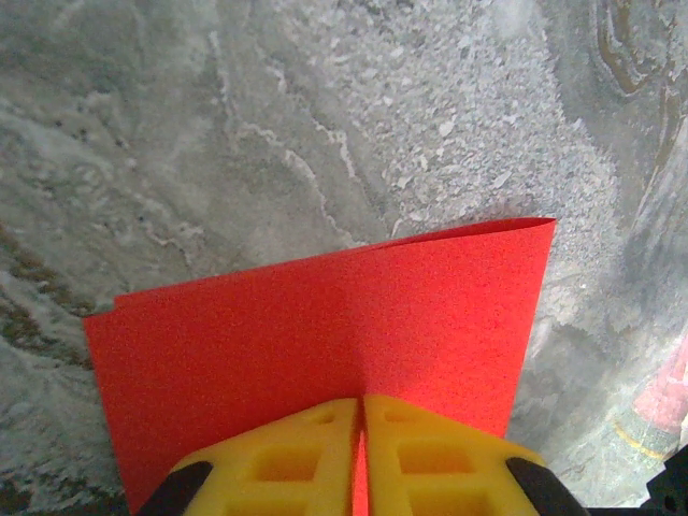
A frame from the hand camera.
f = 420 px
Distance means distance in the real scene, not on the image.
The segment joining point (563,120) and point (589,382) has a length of 121 millimetres.
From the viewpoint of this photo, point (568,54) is 94 millimetres away.
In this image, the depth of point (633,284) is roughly 165 millimetres.
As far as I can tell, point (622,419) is 223 millimetres from the camera.
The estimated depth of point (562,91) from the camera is 98 millimetres.
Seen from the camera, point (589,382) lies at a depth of 174 millimetres.
